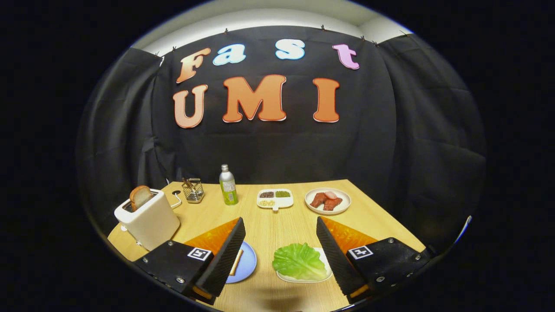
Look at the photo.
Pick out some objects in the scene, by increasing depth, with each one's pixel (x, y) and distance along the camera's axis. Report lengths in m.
1. green lettuce leaf: [297, 261]; 0.249 m
2. red meat piece: [329, 204]; 0.505 m
3. green bottle: [226, 179]; 0.515 m
4. white plate: [346, 202]; 0.526 m
5. metal wire basket: [193, 192]; 0.530 m
6. white plate: [283, 202]; 0.552 m
7. red meat piece: [319, 198]; 0.552 m
8. orange letter: [268, 92]; 0.672 m
9. orange letter: [326, 112]; 0.705 m
10. orange letter: [183, 121]; 0.731 m

